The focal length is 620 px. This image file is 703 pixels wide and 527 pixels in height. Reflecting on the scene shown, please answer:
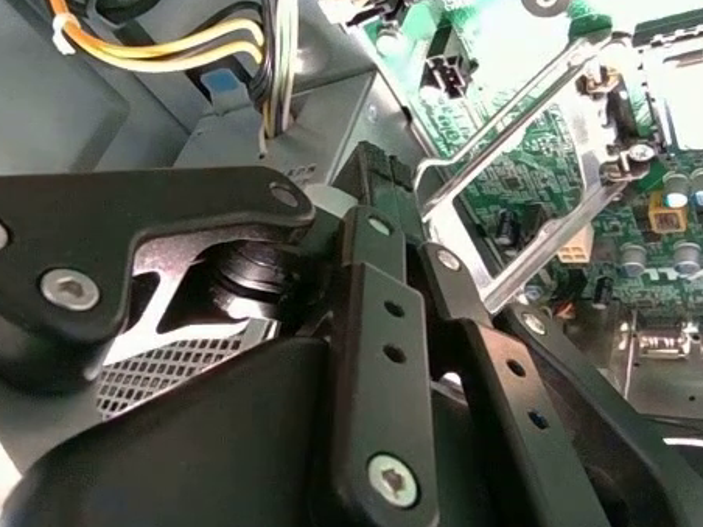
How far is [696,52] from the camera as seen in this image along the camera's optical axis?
0.483 feet

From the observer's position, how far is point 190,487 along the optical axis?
0.063 metres

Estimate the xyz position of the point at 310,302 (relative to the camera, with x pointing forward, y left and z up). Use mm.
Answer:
(119, 8, -8)

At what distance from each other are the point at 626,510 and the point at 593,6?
11.3 centimetres

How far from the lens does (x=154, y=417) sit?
0.069 m

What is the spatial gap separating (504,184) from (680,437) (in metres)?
0.103

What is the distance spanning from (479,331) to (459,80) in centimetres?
8.7

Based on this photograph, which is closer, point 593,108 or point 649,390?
point 593,108

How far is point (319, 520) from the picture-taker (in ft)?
0.214

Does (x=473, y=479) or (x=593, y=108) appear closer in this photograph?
(x=473, y=479)

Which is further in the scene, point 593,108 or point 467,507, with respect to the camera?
point 593,108

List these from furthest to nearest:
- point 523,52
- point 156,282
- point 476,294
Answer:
point 523,52
point 476,294
point 156,282

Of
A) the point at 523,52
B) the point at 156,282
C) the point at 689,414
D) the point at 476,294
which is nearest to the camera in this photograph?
the point at 156,282

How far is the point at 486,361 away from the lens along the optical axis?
9.8 cm

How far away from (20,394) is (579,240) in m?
0.179

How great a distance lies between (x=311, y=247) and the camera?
0.121m

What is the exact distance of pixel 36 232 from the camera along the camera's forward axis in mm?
79

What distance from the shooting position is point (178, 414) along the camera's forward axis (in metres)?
0.070

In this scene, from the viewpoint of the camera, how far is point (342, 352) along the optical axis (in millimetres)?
84

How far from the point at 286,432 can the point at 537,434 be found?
0.117ft

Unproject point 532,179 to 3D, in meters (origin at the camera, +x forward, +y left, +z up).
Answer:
(0.206, -0.059, 0.027)

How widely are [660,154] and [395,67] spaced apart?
78mm

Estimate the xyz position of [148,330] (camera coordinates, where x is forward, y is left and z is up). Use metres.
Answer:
(0.099, 0.033, -0.011)
